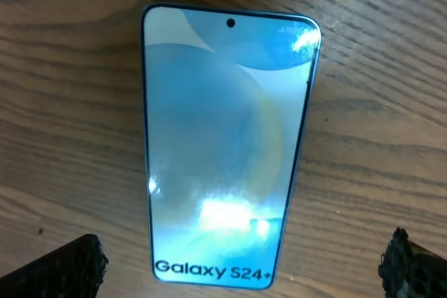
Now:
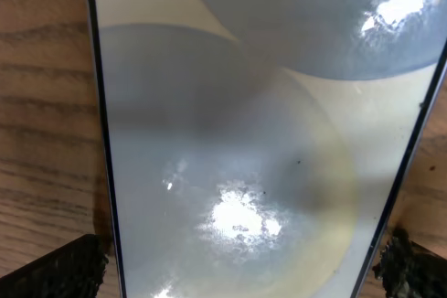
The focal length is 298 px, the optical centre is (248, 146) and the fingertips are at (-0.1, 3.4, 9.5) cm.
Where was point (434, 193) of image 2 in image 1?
[329, 135]
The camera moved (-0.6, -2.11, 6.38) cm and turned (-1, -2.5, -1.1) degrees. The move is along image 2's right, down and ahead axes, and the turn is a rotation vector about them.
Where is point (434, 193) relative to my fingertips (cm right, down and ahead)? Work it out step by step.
Match in image 1: (329, 135)
Lens distortion: small
Corrected for the turn = (329, 135) rotated by (1, 2.5, 1.1) degrees = (343, 131)
Disparity in x = 343 − 434 = -91 px
Pixels from centre = 343 − 248 = 95 px
Depth = (focal length × move right − pixels from centre × move ahead) / disparity = (298 × (-0.6) − 95 × 6.38) / (-91) = (-178.8 − 606.1) / (-91) = -784.9 / (-91) = 8.6 cm
Right of the camera = (x − centre x) × depth / focal length = (434 − 248) × 8.6 / 298 = 5.4 cm
Down from the camera = (y − centre y) × depth / focal length = (193 − 146) × 8.6 / 298 = 1.4 cm
From the fingertips = (right, down, depth) − fingertips = (5.4, 1.4, 8.6) − (-0.1, 3.4, 9.5) = (5.5, -2.0, -0.9) cm
Is that point where the fingertips would close? no
